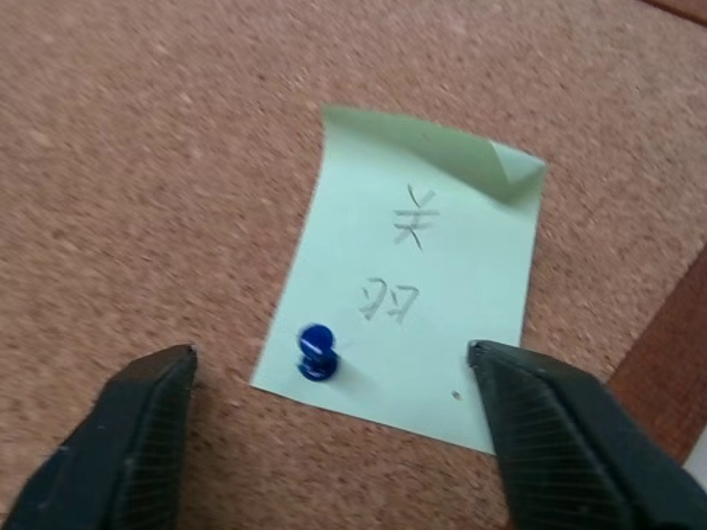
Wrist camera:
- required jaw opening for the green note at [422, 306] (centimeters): 5.3
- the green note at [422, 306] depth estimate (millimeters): 120
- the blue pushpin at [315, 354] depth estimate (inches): 4.1
